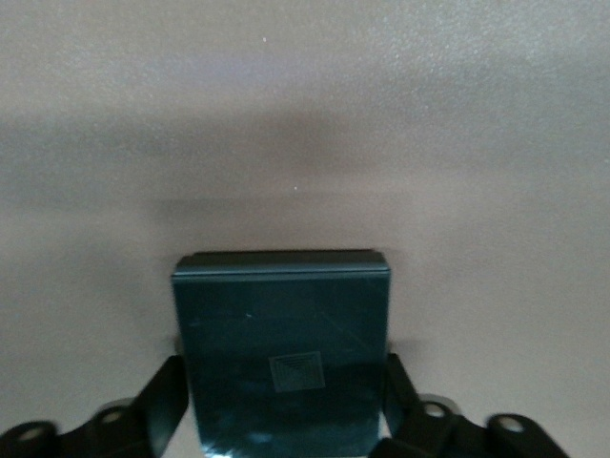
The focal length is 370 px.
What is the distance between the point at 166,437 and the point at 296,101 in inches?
4.87

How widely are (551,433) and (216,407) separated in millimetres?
147

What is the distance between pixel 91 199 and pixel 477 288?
14.4 cm

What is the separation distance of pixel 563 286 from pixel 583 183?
0.131ft

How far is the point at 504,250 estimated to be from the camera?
135 mm

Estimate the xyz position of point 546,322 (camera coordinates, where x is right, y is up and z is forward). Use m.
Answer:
(0.095, -0.036, 0.145)

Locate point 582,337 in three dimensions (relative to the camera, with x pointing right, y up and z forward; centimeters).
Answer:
(11.1, -4.3, 14.7)

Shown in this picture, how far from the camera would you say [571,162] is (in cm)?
12.4

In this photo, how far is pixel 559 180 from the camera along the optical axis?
0.415ft

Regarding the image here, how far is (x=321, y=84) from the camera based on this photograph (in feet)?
0.380

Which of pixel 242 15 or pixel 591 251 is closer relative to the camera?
pixel 242 15

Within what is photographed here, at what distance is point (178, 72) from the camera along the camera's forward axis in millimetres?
114

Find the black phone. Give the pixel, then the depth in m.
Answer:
(281,323), 0.124 m

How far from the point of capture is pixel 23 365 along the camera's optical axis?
0.149 metres

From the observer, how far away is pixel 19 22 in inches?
4.31

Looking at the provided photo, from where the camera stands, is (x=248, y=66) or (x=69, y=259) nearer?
(x=248, y=66)

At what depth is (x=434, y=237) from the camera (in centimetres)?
13.3
